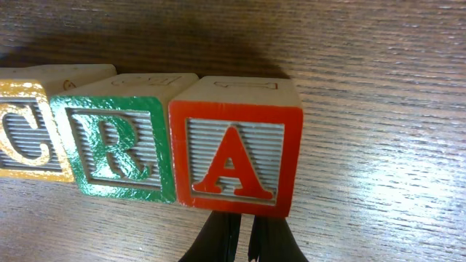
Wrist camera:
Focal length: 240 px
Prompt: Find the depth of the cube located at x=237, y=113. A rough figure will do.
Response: It's 5 cm away.

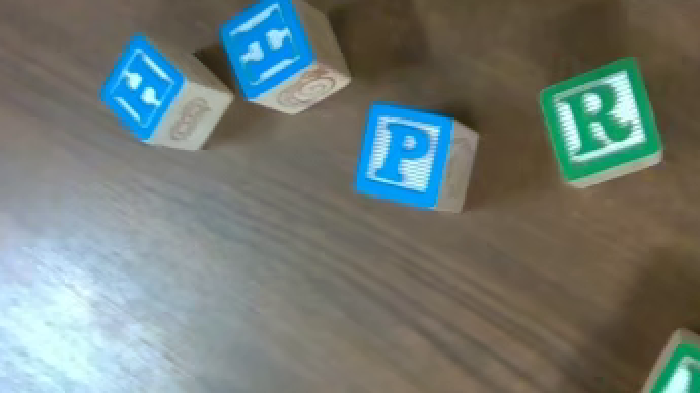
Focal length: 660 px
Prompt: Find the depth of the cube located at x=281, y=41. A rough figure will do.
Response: It's 23 cm away.

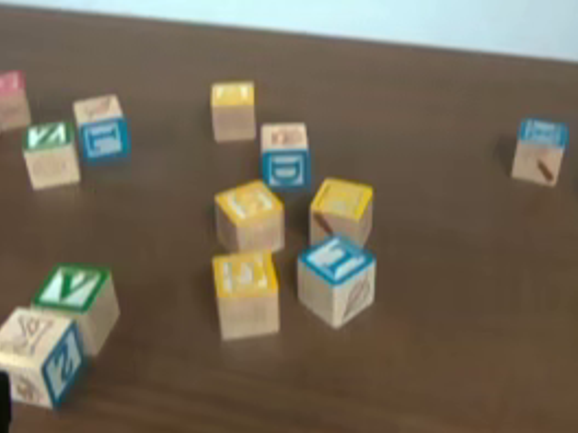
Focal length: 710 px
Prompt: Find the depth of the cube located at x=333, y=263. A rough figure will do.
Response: It's 37 cm away.

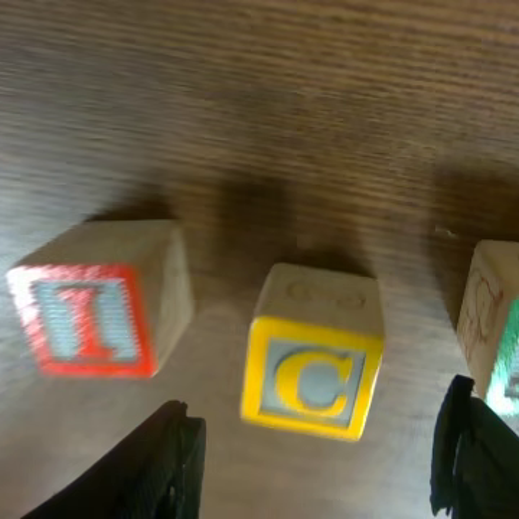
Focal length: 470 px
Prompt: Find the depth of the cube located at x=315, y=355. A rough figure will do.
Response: It's 10 cm away.

